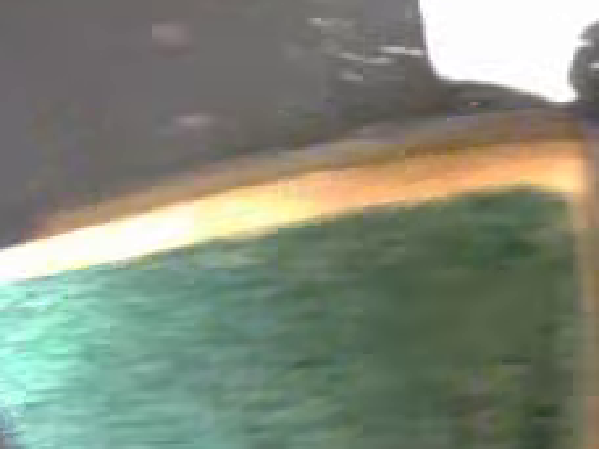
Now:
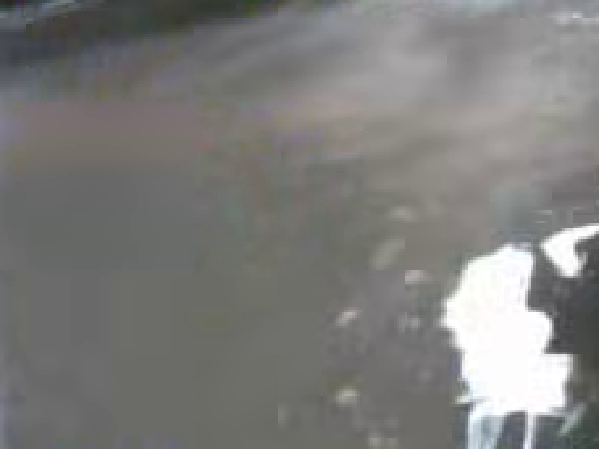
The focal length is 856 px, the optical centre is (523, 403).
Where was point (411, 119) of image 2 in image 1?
out of view
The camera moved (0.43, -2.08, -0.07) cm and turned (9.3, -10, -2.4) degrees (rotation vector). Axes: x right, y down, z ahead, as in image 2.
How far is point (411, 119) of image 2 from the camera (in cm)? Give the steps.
Same point in image 1: out of view, so can't triangulate
Depth ≈ 9.1 cm
